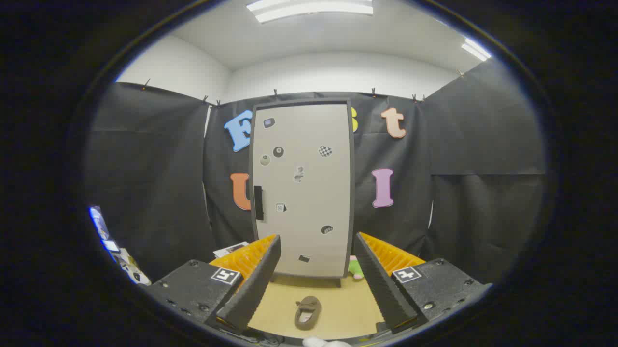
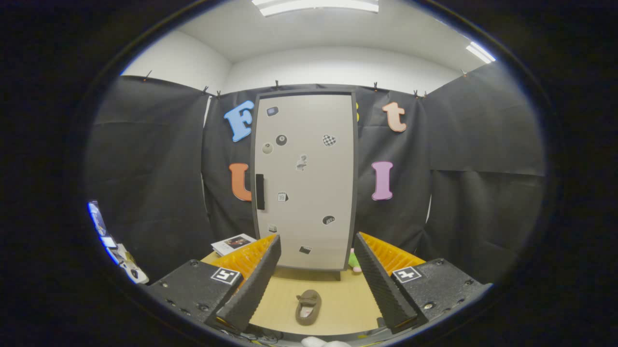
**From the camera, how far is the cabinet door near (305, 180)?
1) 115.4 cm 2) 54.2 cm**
2

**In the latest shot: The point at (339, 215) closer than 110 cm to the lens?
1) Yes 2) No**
1

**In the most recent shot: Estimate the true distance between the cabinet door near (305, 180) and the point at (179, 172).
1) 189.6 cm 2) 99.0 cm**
2

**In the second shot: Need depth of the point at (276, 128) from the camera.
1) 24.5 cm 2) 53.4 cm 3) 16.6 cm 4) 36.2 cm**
2

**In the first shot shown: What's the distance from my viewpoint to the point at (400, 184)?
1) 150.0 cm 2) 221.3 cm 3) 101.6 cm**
3

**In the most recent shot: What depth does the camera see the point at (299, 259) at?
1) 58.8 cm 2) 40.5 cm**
1

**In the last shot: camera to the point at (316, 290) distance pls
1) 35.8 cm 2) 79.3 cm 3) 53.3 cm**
3

